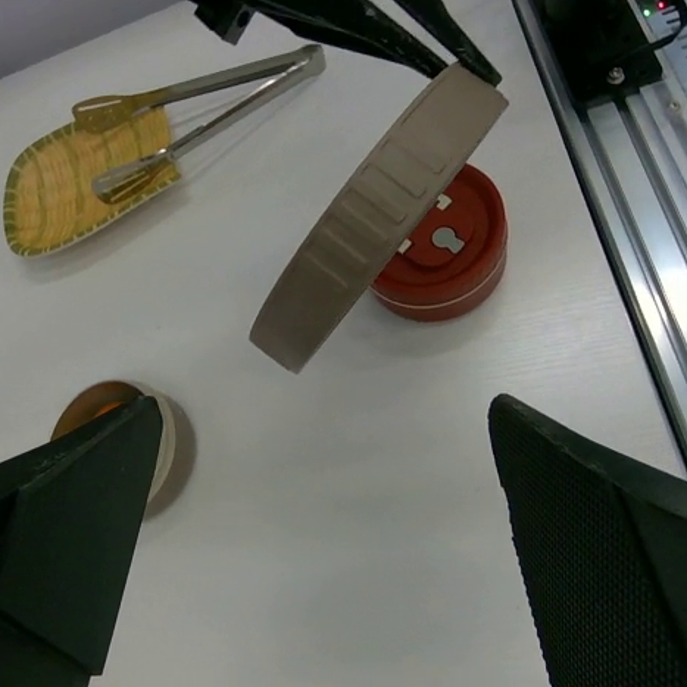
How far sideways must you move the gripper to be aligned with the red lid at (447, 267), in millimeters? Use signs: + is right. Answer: 90
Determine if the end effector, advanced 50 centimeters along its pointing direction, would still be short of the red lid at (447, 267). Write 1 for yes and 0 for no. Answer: 0
